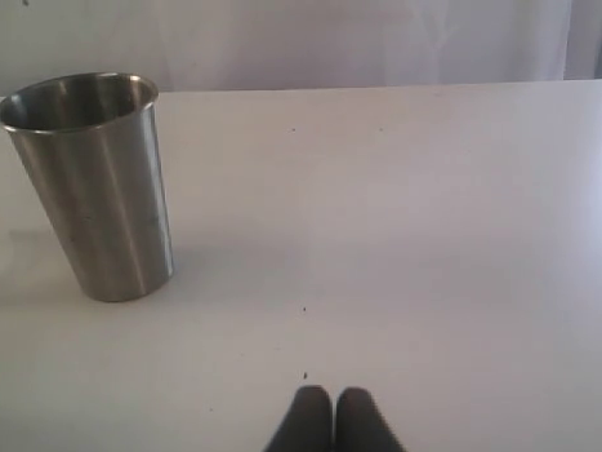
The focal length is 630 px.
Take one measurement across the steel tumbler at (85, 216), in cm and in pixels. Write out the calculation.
Physical size ≈ 13.9 cm
Edges: (73, 75), (93, 297)
Apparent size = √((93 - 73)² + (297 - 75)²) = 223 px
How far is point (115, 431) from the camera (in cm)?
32.8
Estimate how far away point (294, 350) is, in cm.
37.1
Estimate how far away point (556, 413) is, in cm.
32.3
